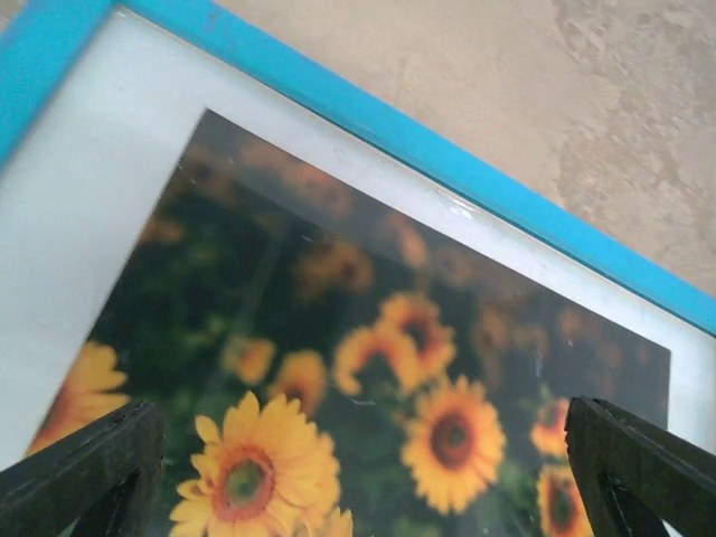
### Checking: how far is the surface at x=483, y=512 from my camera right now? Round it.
Roughly 20cm.

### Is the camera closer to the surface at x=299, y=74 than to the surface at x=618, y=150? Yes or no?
Yes.

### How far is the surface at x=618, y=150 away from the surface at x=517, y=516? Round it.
Roughly 25cm.

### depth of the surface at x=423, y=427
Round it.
Roughly 20cm.

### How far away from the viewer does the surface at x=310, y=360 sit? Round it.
Roughly 18cm.

